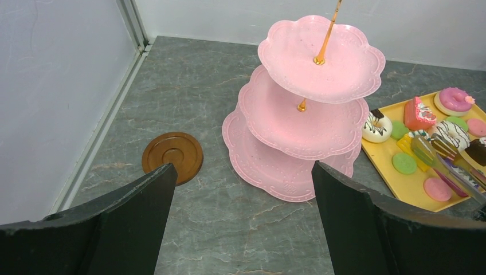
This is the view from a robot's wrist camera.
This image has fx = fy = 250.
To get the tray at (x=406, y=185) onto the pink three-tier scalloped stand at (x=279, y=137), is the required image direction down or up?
up
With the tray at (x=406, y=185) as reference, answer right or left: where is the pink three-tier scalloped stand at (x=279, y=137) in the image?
left
